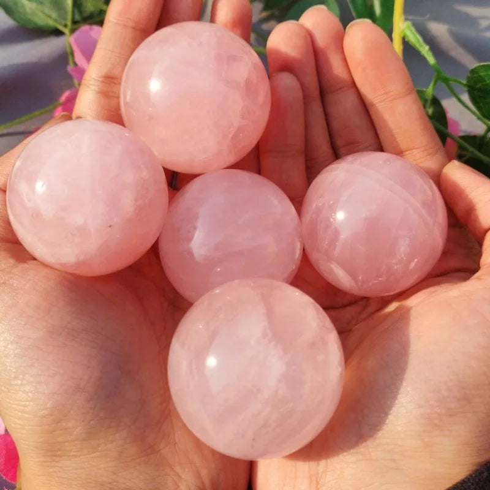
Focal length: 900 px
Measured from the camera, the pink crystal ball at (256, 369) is 25.8cm away.
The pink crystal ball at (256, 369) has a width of 5.2cm.
